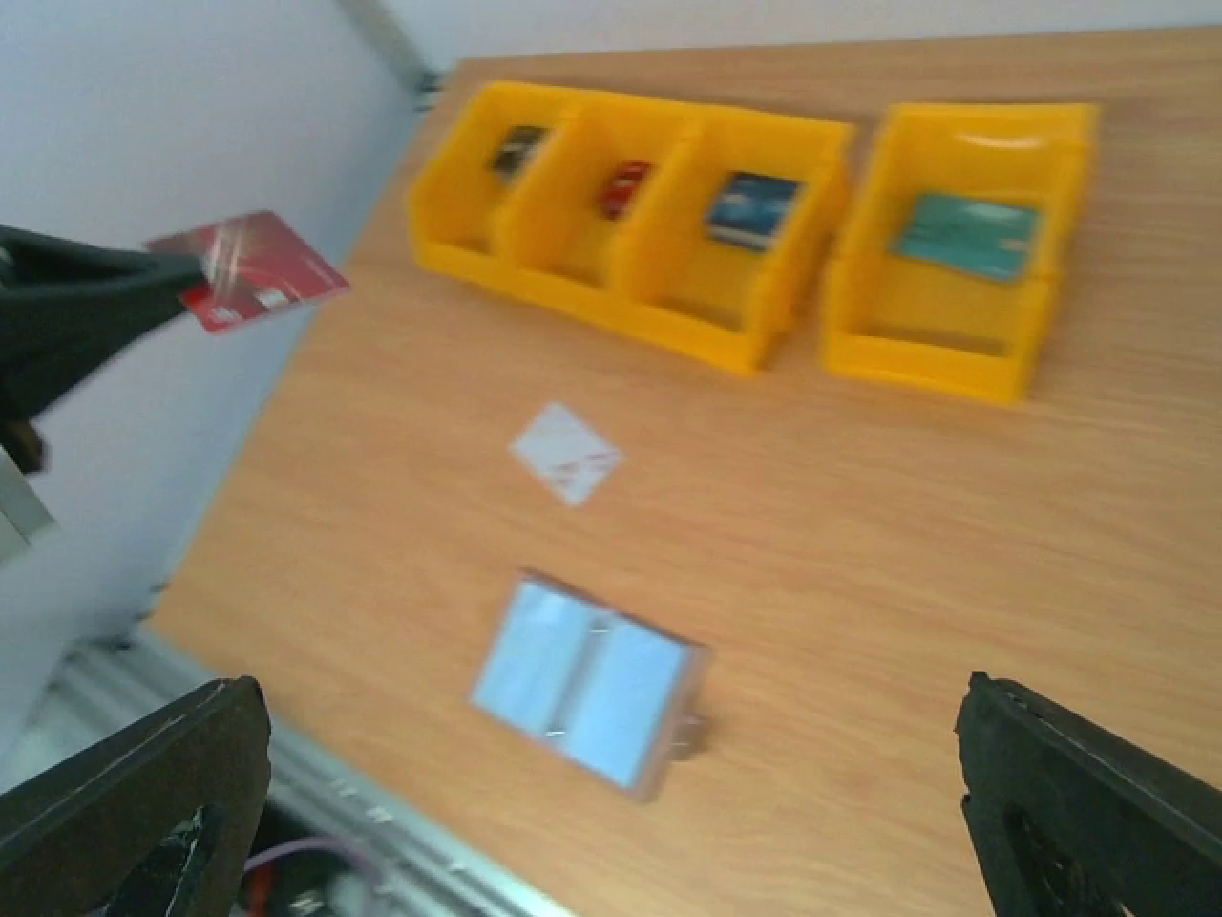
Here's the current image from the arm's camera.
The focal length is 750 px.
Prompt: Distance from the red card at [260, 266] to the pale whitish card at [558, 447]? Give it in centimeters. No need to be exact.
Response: 33 cm.

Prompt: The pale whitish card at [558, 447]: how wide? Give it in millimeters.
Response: 57 mm.

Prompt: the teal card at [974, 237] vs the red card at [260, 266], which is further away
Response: The teal card.

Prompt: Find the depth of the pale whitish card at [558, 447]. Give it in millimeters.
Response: 596 mm.

